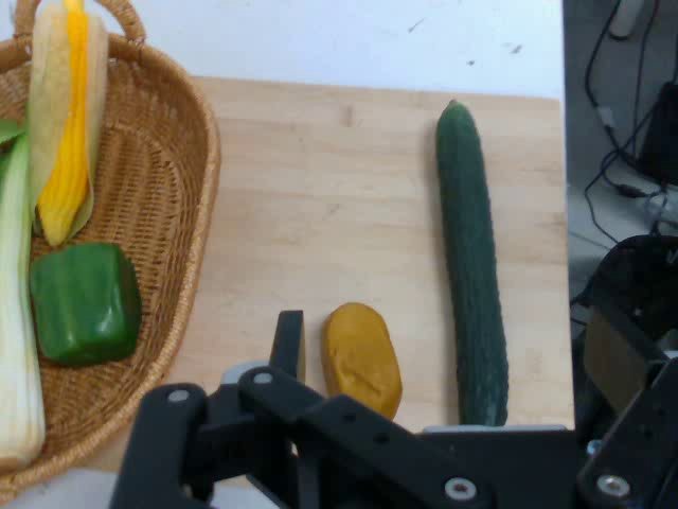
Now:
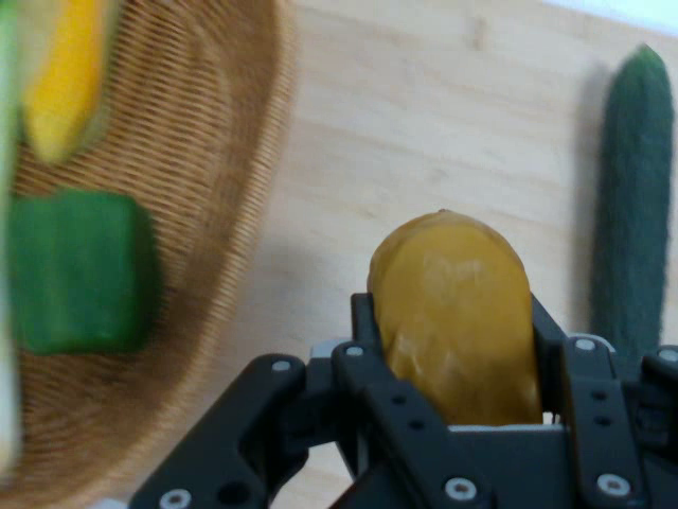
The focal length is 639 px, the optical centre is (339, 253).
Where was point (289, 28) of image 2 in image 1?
[210, 123]
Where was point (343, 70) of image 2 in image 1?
[259, 153]
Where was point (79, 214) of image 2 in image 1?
[82, 257]
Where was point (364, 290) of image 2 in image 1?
[292, 293]
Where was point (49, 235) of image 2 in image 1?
[62, 274]
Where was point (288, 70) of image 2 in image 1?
[211, 147]
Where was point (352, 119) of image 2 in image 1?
[269, 183]
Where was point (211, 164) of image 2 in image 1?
[171, 227]
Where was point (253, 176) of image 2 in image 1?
[195, 214]
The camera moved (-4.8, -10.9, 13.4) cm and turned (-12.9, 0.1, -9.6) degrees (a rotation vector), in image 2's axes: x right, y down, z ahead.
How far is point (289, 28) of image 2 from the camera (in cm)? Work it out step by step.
Same point in image 1: (210, 123)
Lens distortion: small
Corrected for the turn = (210, 123) rotated by (12.9, -0.1, 9.6) degrees = (237, -59)
Parallax in y = -59 − 28 = -87 px
Pixels from centre = -59 − 253 = -312 px
Depth = (focal length × move down − pixels from centre × move ahead) / parallax = (639 × (-10.9) − (-312) × 13.4) / (-87) = (-6965.1 − (-4180.8)) / (-87) = -2784.3 / (-87) = 32.0 cm
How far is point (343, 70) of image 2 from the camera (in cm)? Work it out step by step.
Same point in image 1: (259, 153)
Lens distortion: small
Corrected for the turn = (259, 153) rotated by (12.9, -0.1, 9.6) degrees = (284, -15)
Parallax in y = -15 − 70 = -85 px
Pixels from centre = -15 − 253 = -268 px
Depth = (focal length × move down − pixels from centre × move ahead) / parallax = (639 × (-10.9) − (-268) × 13.4) / (-85) = (-6965.1 − (-3591.2)) / (-85) = -3373.9 / (-85) = 39.7 cm
